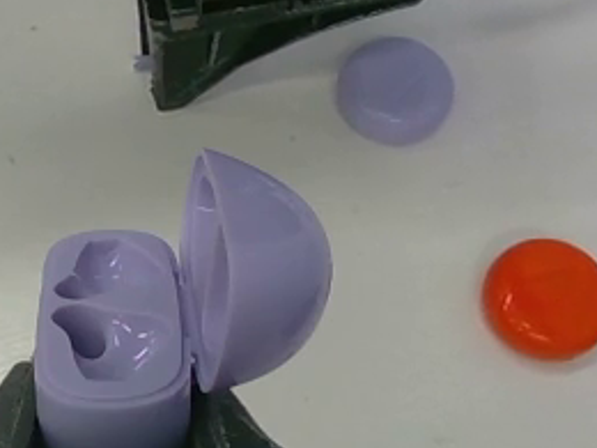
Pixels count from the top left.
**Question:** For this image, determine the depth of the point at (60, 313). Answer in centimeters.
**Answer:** 12.0 cm

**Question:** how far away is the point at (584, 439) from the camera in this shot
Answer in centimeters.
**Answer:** 36.2 cm

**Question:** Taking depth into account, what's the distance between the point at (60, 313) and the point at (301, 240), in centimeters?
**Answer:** 3.5 cm

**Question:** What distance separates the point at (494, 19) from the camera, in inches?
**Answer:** 17.5 in

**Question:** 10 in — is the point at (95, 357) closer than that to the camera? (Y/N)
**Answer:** Y

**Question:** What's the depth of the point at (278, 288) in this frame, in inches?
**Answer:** 4.4 in

